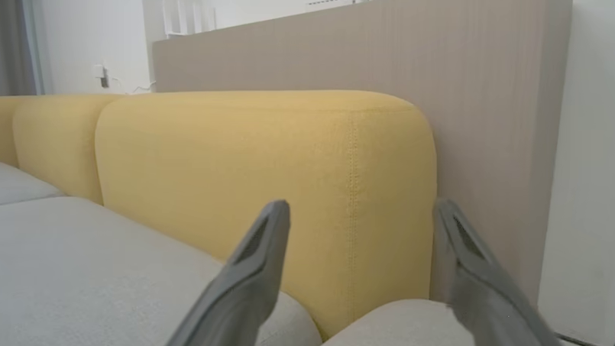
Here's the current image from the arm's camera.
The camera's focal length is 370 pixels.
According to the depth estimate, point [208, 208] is 86.2 centimetres from the camera.
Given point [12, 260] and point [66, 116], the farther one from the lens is point [66, 116].
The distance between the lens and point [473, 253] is 7.6 centimetres.
